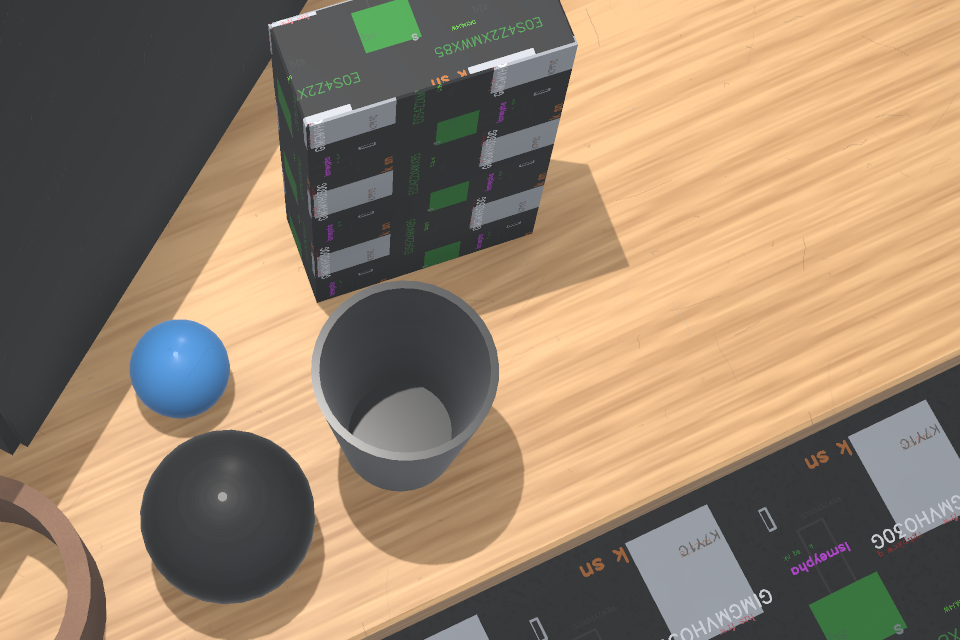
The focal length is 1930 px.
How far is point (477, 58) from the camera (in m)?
0.647
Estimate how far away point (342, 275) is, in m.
0.785
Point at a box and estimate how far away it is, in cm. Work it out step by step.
Position in the image: (415, 130)
Edge pixels: (281, 156), (556, 130)
Size in the image = sqrt((556 - 281)^2 + (156 - 130)^2) = 276 px
Real size: about 10.4 cm
Depth = focal length * real size / size in the image = 1930 * 10.4 / 276 = 72.7 cm
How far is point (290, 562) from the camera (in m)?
0.728
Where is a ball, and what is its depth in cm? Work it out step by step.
Position in the image: (179, 368)
Edge pixels: (130, 368), (229, 368)
Size in the image = 229 - 130 = 99 px
Real size: about 3.9 cm
Depth = focal length * real size / size in the image = 1930 * 3.9 / 99 = 76.0 cm
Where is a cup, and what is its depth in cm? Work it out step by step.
Position in the image: (404, 380)
Edge pixels: (362, 290), (452, 459)
Size in the image = sqrt((452 - 362)^2 + (459 - 290)^2) = 191 px
Real size: about 7.1 cm
Depth = focal length * real size / size in the image = 1930 * 7.1 / 191 = 71.7 cm
